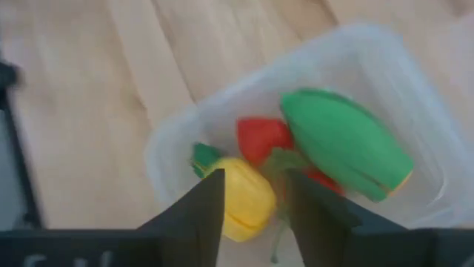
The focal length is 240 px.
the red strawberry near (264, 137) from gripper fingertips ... 0.056 m.
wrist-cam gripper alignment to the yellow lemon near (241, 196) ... Left 0.007 m, down 0.035 m.
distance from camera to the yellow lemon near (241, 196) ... 0.152 m.
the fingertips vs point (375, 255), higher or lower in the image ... Higher.
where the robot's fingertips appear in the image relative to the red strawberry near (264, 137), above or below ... Below.
